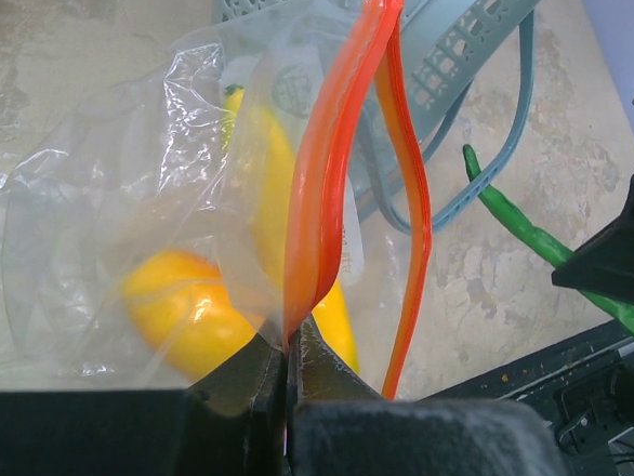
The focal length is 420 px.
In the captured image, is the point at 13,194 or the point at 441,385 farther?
the point at 441,385

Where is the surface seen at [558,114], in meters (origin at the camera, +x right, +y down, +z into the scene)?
(0.343, -0.176, 0.594)

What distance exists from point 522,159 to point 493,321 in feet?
0.725

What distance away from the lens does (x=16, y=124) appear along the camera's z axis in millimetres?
326

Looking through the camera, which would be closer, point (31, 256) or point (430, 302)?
point (31, 256)

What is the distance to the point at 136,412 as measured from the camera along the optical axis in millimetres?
32

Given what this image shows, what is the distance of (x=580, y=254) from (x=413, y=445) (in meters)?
0.362

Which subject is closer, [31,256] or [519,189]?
[31,256]

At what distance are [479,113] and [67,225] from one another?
47.4cm

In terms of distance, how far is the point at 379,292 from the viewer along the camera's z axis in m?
0.414

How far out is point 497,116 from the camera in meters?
0.543

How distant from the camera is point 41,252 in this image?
0.308 metres

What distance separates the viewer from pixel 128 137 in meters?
0.354

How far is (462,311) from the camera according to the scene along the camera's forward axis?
0.447 metres

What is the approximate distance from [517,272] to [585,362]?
0.140 metres

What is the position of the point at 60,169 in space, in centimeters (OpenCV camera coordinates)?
(-20.4, -5.5, 33.1)

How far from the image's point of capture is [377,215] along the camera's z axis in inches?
17.13
